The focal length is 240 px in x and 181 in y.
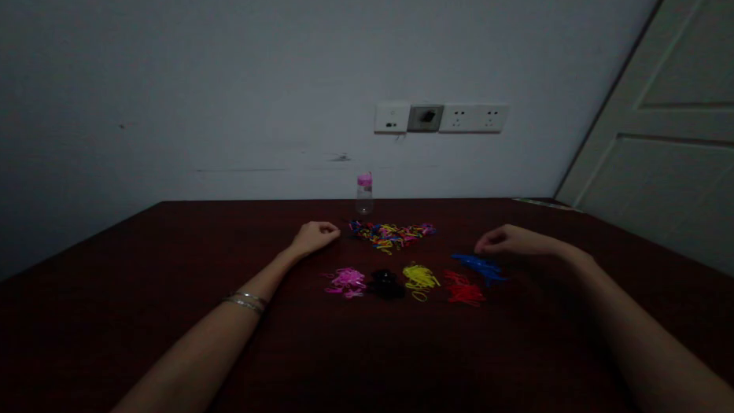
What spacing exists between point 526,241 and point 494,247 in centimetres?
4.7

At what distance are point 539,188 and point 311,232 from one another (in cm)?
72.6

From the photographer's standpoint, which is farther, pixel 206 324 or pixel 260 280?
pixel 260 280

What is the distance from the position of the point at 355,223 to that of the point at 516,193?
1.772 ft

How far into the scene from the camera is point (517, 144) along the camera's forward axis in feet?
2.304

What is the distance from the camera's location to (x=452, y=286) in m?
0.398

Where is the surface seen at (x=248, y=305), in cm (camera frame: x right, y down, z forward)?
(-14.9, 16.2, 29.4)

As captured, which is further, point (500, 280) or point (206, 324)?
point (500, 280)

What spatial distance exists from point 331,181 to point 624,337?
0.620m

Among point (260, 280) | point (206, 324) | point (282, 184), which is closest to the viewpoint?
point (206, 324)

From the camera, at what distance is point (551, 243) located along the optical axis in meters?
0.372

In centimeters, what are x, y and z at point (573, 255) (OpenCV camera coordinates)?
(26.7, 8.5, 34.9)

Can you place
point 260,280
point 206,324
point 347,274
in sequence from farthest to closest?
point 347,274 → point 260,280 → point 206,324

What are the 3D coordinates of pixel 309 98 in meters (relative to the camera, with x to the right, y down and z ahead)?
(-0.153, -0.373, 0.610)

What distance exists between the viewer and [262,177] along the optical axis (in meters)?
0.662

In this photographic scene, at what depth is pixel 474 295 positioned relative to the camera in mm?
378

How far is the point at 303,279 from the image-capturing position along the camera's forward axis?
395 mm

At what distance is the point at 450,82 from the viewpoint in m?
0.594

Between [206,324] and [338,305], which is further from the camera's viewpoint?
[338,305]

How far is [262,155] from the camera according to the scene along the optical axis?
2.116 feet

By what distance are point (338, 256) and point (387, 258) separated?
9.2 centimetres

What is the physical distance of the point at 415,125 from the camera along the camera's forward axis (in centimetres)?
63.6

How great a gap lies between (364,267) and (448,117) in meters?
0.531
